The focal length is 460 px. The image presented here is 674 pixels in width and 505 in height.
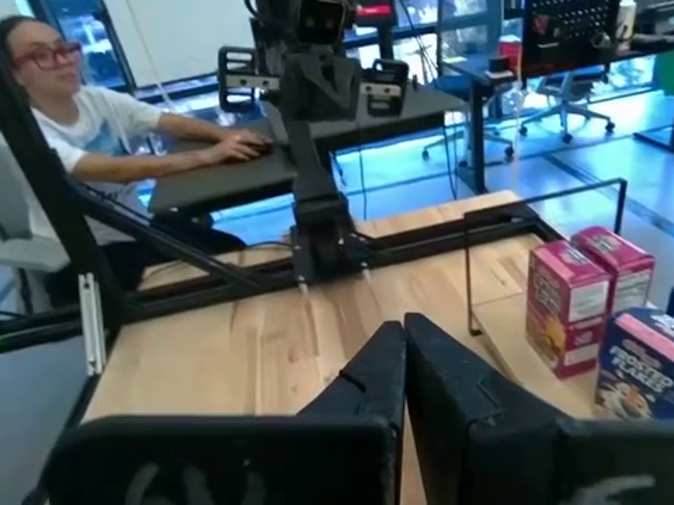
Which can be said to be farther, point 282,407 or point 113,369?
point 113,369

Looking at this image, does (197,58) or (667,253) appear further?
(197,58)

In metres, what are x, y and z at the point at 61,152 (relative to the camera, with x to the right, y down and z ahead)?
(-0.682, -0.249, 1.158)

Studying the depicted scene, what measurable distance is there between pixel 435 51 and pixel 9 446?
314.7cm

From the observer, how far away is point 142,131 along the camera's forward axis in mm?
1454

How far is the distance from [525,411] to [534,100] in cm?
405.3

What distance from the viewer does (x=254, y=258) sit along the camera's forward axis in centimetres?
88.5

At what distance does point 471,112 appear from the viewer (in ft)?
8.796

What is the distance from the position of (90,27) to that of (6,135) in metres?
2.699

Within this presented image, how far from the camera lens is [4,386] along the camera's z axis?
6.911ft

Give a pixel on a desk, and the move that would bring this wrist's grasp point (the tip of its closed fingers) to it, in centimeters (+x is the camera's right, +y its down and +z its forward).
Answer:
(225, 183), offset (-28.2, -18.6, 100.1)

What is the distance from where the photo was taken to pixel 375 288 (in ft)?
2.433

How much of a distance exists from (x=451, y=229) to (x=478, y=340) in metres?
0.290

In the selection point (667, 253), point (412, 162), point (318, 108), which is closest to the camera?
point (318, 108)

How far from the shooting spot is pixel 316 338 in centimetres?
66.1

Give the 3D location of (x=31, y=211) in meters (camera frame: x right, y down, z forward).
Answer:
(-0.844, -0.115, 1.297)

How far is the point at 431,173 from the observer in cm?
321.4

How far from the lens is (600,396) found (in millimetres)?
398
